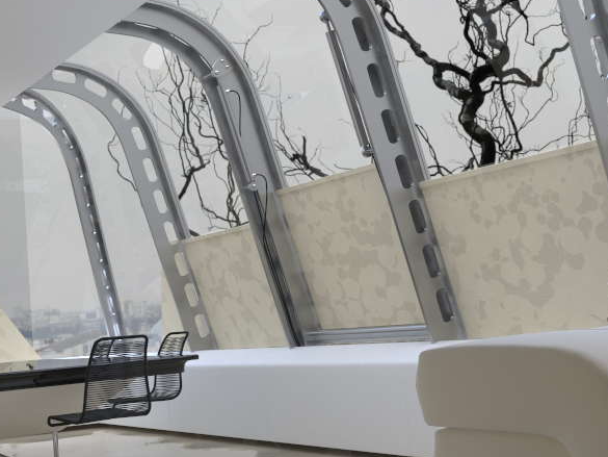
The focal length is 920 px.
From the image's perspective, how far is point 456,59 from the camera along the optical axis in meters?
5.42

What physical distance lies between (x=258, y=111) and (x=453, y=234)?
6.50 feet

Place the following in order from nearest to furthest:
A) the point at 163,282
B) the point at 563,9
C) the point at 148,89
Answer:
the point at 563,9 < the point at 148,89 < the point at 163,282

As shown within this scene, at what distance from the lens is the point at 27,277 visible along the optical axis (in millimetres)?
9483

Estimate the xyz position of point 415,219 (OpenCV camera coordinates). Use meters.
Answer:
(0.71, -0.06, 5.95)

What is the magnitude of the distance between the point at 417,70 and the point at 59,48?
2.45 m

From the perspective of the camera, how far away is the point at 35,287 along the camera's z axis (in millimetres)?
9531

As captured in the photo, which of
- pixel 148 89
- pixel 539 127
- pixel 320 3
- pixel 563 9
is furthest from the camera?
pixel 148 89

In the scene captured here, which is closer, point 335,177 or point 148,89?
point 335,177

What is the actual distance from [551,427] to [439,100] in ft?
13.5

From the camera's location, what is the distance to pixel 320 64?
20.7 ft

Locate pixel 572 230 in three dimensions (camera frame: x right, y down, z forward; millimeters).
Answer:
(1459, 13, 5071)

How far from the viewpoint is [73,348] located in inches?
385

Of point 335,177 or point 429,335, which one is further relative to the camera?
point 335,177

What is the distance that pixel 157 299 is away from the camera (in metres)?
9.12

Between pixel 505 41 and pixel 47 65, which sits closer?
pixel 505 41

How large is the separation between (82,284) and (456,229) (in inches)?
206

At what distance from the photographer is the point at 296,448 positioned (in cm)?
672

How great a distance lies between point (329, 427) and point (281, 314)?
110 cm

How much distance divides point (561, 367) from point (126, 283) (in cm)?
824

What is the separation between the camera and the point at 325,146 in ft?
21.4

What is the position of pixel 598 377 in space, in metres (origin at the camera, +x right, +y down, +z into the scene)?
(0.50, 0.26, 1.59)

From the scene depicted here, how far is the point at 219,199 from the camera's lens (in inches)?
305
